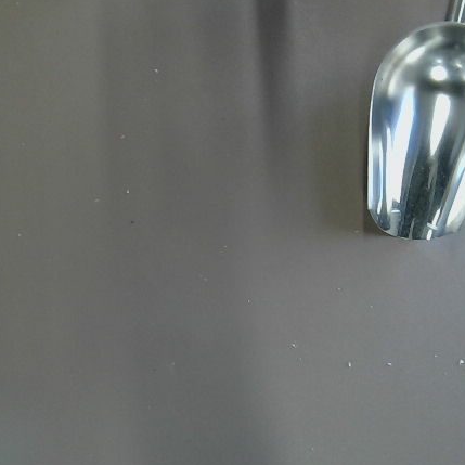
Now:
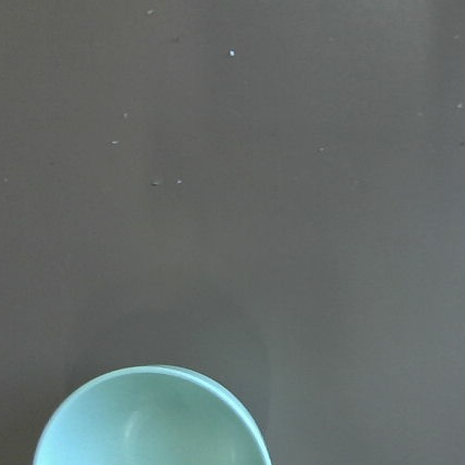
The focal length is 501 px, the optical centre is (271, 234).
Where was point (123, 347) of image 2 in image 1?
out of view
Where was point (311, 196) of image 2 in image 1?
[13, 275]
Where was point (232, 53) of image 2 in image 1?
out of view
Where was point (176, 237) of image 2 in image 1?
out of view
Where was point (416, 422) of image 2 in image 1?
[111, 459]
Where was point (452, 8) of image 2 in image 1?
[116, 114]
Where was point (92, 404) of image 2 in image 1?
out of view
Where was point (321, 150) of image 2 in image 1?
[19, 235]
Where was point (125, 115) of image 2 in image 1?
out of view
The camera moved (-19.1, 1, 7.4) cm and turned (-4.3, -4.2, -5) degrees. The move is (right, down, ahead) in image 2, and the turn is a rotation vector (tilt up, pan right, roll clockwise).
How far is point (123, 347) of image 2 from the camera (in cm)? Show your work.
Same point in image 1: out of view, so can't triangulate
Depth ≈ 32.7 cm
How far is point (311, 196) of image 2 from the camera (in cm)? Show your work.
Same point in image 1: (13, 275)
Lens distortion: small
With the camera's turn undone = (13, 275) rotated by (4.3, 4.2, 5) degrees = (57, 216)
Parallax in x = 57 − 311 = -254 px
Pixels from centre = 57 − 271 = -214 px
Depth = (focal length × move right − pixels from centre × move ahead) / parallax = (501 × (-19.1) − (-214) × 7.4) / (-254) = (-9569.1 − (-1583.6)) / (-254) = -7985.5 / (-254) = 31.4 cm
